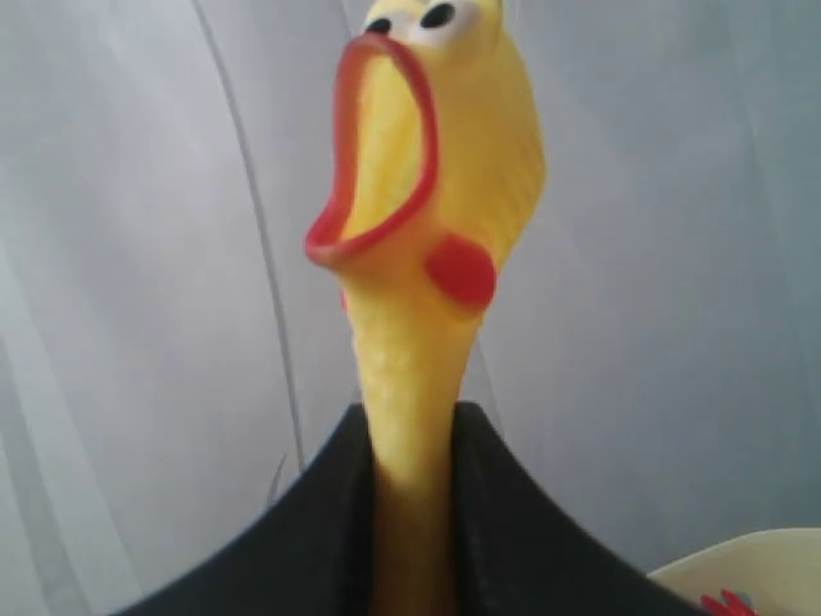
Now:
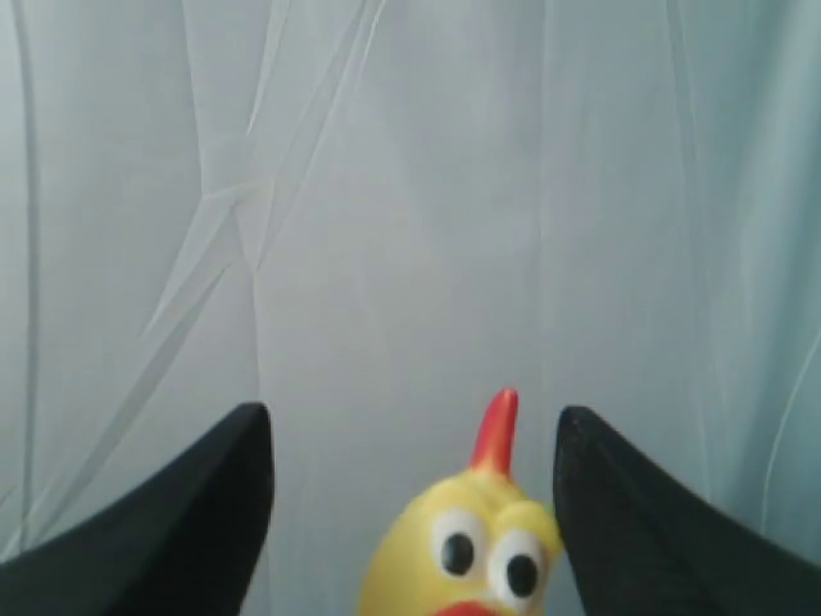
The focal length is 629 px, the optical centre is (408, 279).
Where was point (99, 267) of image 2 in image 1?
hidden
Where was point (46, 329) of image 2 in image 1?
[290, 318]
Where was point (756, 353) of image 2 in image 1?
out of view
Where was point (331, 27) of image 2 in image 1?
out of view
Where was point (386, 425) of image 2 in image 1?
[614, 368]
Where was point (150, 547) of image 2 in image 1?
on the gripper
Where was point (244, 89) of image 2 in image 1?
hidden
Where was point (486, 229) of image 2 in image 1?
[684, 144]
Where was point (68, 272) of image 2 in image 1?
[297, 266]
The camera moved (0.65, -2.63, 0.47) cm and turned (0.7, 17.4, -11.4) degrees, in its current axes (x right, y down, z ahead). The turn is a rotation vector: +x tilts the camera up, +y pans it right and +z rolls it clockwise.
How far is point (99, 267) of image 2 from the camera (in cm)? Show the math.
Match in image 1: hidden, so can't triangulate
Depth by eye: about 37.5 cm
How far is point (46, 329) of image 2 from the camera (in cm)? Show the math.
Match in image 1: (290, 318)
Lens distortion: small
Corrected for the turn = (290, 318) rotated by (-0.7, -17.4, 11.4) degrees = (67, 283)
Parallax in y = 283 - 329 = -46 px
Pixels from centre = 283 - 279 = 4 px
Depth = (focal length * move down - pixels from centre * move ahead) / parallax = (629 * (-2.63) - 4 * 0.47) / (-46) = (-1654.27 - 1.88) / (-46) = -1656.15 / (-46) = 36.0 cm
